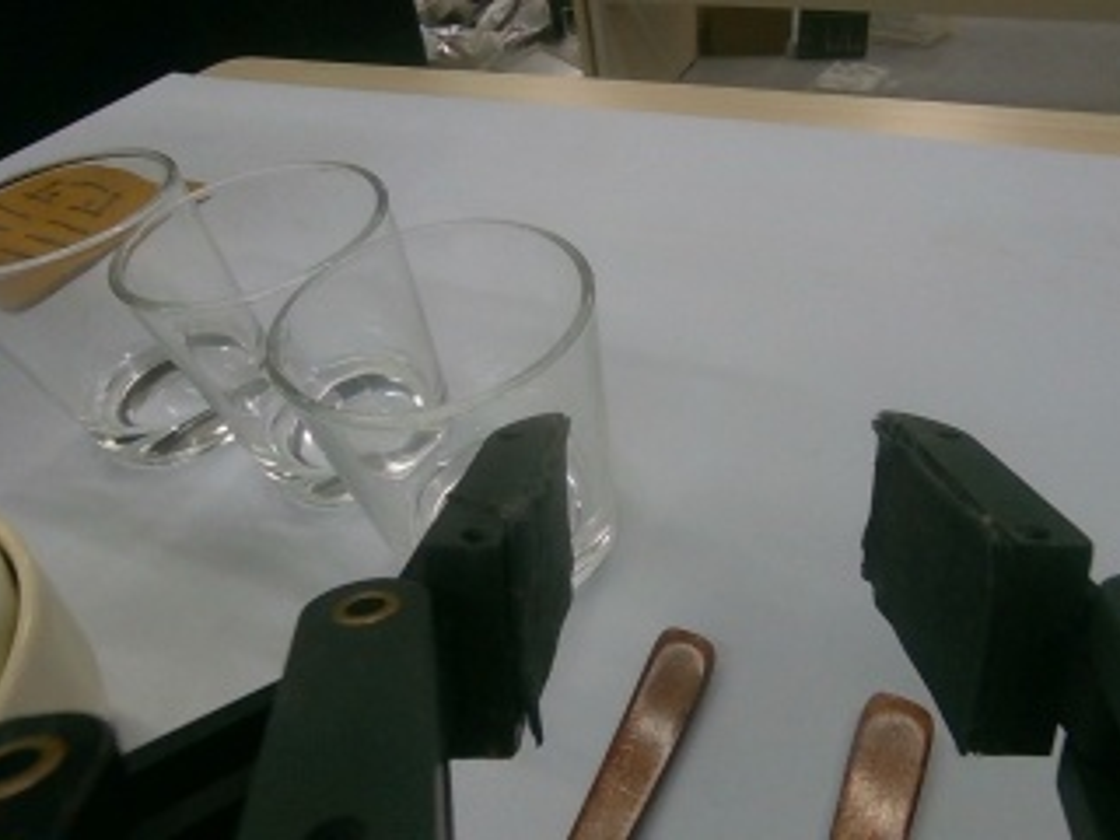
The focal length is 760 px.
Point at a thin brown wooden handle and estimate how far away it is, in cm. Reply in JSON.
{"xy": [684, 656], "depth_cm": 19.0}
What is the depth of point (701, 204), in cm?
35.3
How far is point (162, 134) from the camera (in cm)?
47.4
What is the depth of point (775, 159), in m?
0.38
